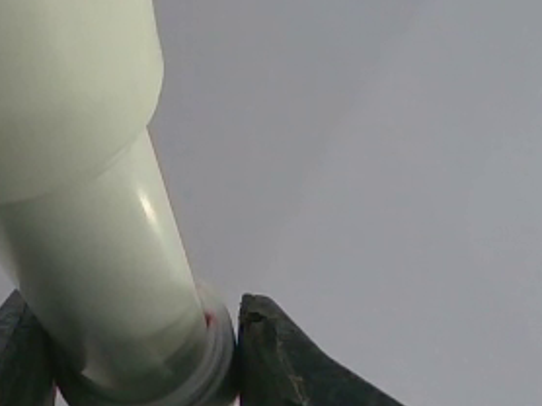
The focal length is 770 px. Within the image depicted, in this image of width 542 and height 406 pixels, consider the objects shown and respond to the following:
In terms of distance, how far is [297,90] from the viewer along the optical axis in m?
0.65

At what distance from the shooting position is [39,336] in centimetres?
12.0

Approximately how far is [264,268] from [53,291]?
62.1cm

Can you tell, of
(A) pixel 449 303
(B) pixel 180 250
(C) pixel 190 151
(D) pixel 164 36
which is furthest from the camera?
(A) pixel 449 303

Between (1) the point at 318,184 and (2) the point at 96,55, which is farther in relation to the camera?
(1) the point at 318,184

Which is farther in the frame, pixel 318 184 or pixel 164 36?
pixel 318 184

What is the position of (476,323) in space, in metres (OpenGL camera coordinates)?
(0.204, -0.121, -0.803)

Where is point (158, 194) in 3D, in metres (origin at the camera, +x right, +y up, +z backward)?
(-0.016, 0.001, -0.109)

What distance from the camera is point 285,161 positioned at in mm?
682

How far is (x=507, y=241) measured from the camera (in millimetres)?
763

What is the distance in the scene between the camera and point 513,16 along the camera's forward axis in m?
0.66

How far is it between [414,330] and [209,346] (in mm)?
686

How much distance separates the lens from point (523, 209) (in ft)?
2.46

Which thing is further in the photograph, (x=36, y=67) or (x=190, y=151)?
(x=190, y=151)

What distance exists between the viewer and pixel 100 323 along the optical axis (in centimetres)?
11.5

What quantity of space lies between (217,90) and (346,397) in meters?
0.56

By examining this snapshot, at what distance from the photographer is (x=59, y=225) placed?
98 millimetres

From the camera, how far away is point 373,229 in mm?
731

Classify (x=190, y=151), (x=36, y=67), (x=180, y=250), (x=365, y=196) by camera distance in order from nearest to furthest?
(x=36, y=67) → (x=180, y=250) → (x=190, y=151) → (x=365, y=196)

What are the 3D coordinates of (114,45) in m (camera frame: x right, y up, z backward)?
(-0.018, 0.018, -0.085)

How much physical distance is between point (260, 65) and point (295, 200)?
131 millimetres

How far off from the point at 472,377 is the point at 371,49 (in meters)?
0.38

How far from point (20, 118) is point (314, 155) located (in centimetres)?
60.8
